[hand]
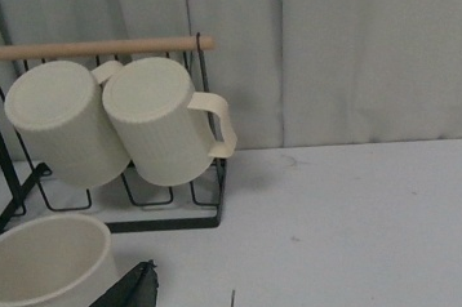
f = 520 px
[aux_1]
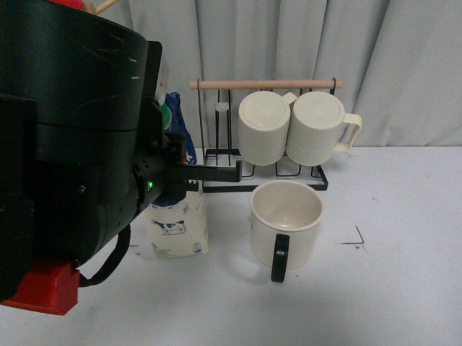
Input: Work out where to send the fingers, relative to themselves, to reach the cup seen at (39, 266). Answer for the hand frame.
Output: Left by 0.219 m; down by 0.214 m; forward by 0.229 m.
